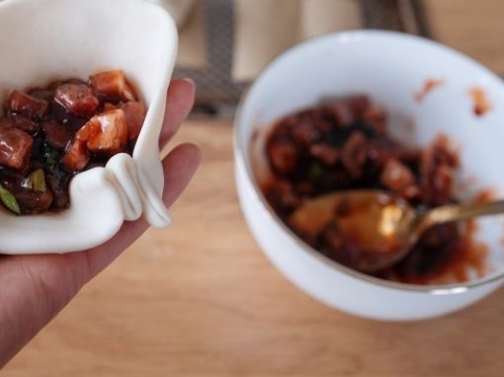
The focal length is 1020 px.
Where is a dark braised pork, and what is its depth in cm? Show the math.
Pixel: (361, 165)
Endpoints: (274, 127), (463, 232)
Size in pixels = √((463 - 274)² + (232 - 127)²) = 216 px
Real size ≈ 8.8 cm
Depth = focal length × real size / size in pixels = 1020 × 8.8 / 216 = 41.6 cm
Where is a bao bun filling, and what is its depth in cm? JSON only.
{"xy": [55, 137], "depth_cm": 34.9}
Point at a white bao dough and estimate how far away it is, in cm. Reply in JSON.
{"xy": [38, 61], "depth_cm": 36.1}
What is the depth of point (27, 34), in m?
0.36
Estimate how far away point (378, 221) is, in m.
0.40
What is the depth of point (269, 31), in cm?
49.3
